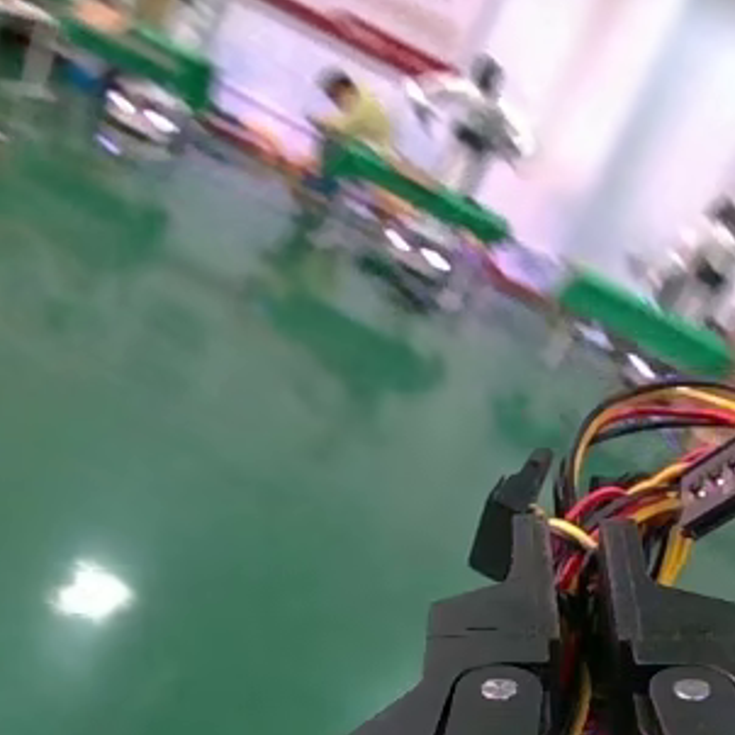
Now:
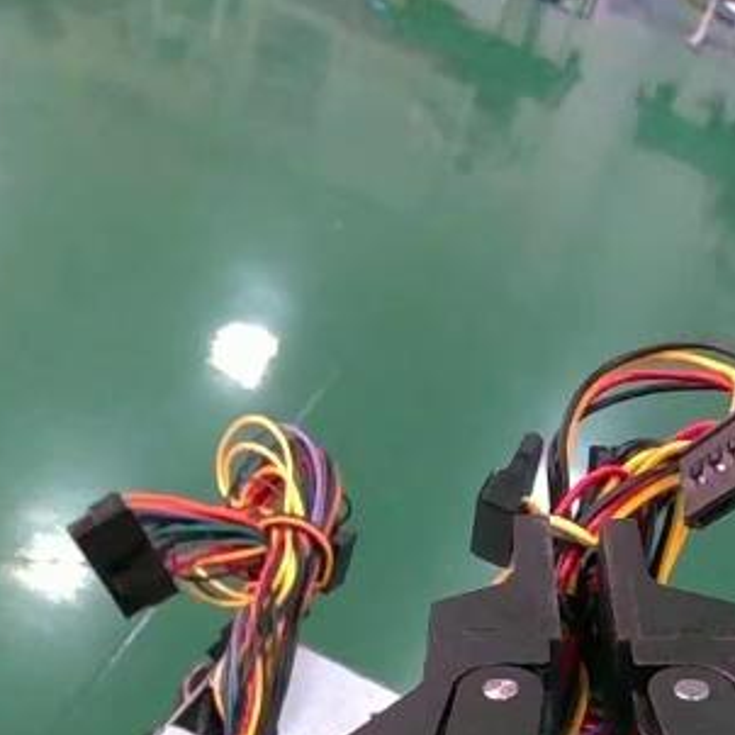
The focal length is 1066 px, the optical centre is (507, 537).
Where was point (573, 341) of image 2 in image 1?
[412, 633]
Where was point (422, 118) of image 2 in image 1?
[291, 406]
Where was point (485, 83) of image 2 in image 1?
[356, 376]
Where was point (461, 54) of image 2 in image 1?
[335, 349]
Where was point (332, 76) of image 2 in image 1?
[210, 360]
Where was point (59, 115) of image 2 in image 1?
out of view
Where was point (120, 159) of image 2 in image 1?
out of view
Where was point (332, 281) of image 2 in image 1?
[182, 559]
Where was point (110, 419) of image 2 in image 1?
out of view
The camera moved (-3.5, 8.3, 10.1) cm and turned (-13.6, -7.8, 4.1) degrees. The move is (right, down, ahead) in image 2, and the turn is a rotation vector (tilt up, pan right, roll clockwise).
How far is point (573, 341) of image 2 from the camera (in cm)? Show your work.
Same point in image 1: (412, 633)
Lens distortion: small
With the camera's turn undone = (412, 633) rotated by (13.6, 7.8, -4.1) degrees = (556, 380)
Disparity in y = 380 − 341 = 39 px
Pixels from centre = 380 − 537 = -157 px
Depth = (focal length × move down − pixels from centre × move ahead) ÷ disparity = (1066 × 8.3 − (-157) × 10.1) ÷ 39 = (8847.8 − (-1585.7)) ÷ 39 = 10433.5 ÷ 39 = 267.5 cm
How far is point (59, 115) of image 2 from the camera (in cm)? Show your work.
Same point in image 1: out of view, so can't triangulate
Depth ≈ 257.6 cm
